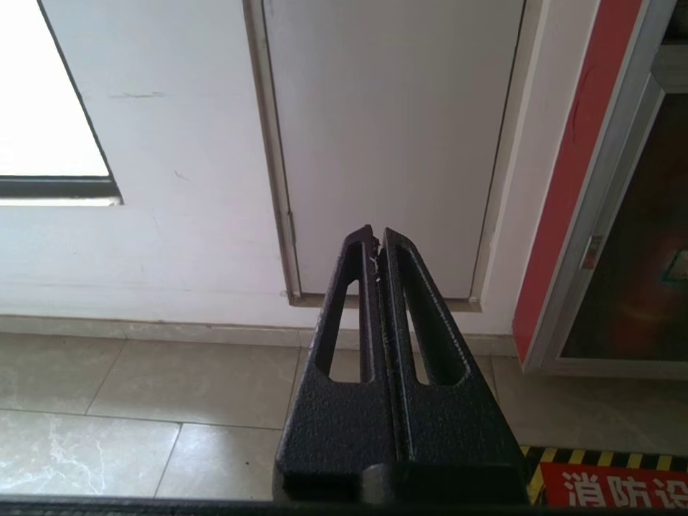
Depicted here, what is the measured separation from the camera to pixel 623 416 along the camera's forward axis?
1.264 m

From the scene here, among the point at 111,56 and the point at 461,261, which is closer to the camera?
the point at 111,56

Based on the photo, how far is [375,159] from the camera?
1095 millimetres

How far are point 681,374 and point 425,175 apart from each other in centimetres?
81.5

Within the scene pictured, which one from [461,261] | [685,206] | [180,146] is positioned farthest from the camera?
[461,261]

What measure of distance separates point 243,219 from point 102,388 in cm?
69.5

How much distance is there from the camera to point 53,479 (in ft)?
3.838

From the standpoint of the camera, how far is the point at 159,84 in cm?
97.9

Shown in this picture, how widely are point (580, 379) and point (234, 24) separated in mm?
1280

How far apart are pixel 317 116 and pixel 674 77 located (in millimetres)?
652

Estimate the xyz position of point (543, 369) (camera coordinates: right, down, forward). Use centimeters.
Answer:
(51.0, 28.5, 119.3)

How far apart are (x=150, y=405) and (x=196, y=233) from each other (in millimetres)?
527

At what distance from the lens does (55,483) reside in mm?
1164

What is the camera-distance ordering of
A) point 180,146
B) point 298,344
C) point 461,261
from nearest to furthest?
point 180,146, point 461,261, point 298,344

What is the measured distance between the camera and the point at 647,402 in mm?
1285

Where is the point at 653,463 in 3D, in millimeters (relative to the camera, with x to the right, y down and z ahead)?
(779, 519, 1173)

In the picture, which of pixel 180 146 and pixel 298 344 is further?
pixel 298 344

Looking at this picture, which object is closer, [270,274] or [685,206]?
[685,206]

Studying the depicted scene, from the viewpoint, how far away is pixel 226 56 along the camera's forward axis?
935 millimetres

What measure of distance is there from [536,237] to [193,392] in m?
1.035

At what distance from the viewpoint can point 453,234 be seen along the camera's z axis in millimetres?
1214

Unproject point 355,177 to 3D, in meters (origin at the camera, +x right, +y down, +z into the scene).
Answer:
(0.028, -0.195, 1.130)

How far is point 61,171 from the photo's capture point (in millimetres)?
1211
